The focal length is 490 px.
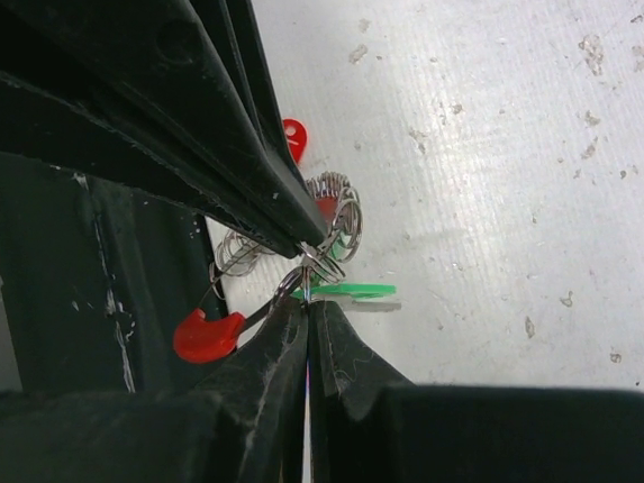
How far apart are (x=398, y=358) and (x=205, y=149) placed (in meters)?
0.19

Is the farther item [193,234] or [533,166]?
[193,234]

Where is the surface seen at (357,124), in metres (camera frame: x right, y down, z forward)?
(0.020, -0.065, 0.271)

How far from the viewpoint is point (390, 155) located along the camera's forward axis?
26.8 cm

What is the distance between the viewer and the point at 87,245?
11.35 inches

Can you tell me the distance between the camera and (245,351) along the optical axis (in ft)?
0.32

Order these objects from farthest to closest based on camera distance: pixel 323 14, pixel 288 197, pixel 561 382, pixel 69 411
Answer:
pixel 323 14 → pixel 561 382 → pixel 288 197 → pixel 69 411

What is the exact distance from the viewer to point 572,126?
10.07 inches

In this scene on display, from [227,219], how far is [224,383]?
5.5cm

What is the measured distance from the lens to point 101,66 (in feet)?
0.28

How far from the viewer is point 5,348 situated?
294mm

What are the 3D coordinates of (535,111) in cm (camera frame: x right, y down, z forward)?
(11.3, -6.9, 25.9)

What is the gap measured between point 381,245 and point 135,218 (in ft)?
0.47

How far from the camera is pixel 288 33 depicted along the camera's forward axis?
0.914 ft

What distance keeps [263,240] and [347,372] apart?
61 millimetres

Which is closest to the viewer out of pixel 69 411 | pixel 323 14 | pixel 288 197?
pixel 69 411

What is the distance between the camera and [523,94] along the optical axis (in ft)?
0.85

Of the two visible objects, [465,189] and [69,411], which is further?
[465,189]

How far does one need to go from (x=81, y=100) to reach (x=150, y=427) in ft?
0.25

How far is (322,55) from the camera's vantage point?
276mm

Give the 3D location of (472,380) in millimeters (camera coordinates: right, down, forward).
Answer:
(80, 73, 257)

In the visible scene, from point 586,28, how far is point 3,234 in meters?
0.35

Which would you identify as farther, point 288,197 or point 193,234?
point 193,234
